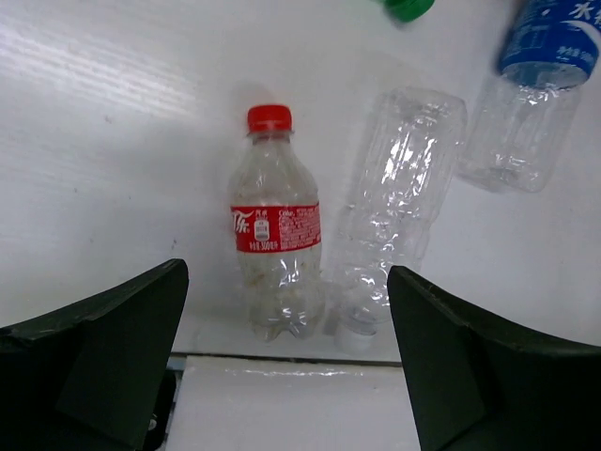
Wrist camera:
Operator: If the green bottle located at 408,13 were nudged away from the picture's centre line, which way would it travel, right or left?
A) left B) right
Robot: B
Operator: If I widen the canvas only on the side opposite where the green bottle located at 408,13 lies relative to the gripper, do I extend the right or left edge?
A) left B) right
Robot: A
